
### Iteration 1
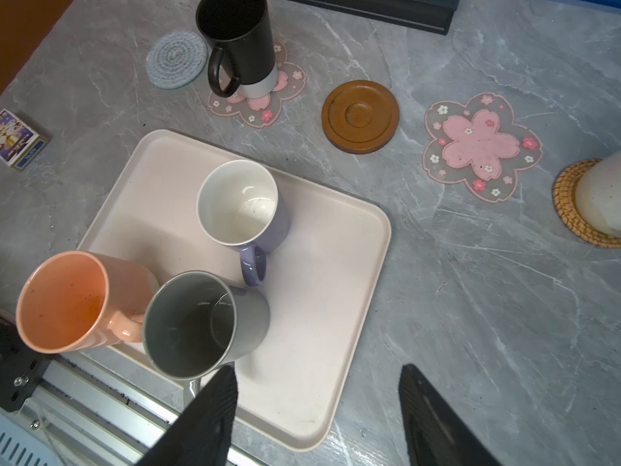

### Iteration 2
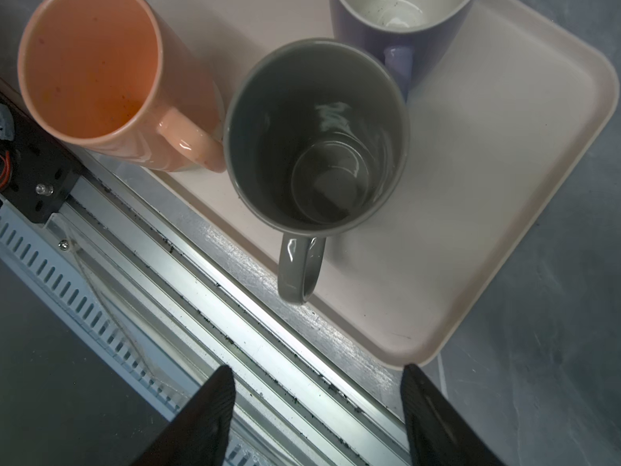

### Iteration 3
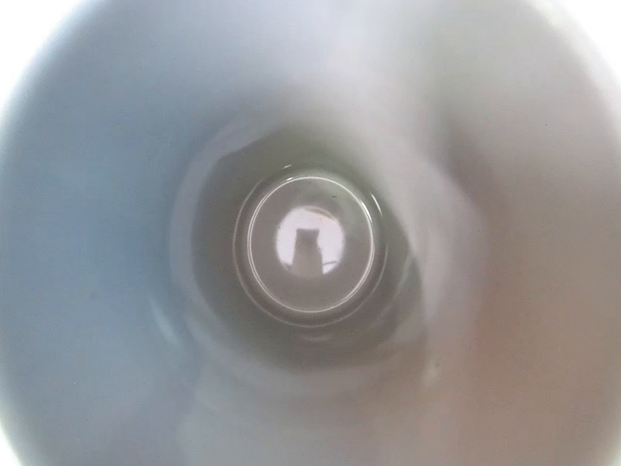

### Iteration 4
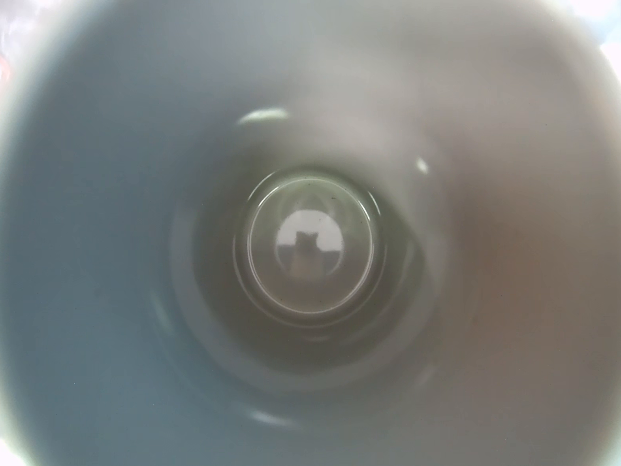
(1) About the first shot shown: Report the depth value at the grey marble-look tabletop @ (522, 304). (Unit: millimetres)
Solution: ~301 mm
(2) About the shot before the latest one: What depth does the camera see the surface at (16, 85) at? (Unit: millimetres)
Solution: ~65 mm
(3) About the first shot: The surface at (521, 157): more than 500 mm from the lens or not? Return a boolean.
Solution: false
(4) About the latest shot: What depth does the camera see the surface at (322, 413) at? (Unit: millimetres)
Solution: ~72 mm
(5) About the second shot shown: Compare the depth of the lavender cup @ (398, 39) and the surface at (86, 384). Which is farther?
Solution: the surface at (86, 384)
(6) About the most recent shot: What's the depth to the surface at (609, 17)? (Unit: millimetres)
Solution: ~271 mm
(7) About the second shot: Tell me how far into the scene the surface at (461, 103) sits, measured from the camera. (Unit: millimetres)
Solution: ~208 mm
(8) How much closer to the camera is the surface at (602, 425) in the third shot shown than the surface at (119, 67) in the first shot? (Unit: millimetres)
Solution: 394 mm
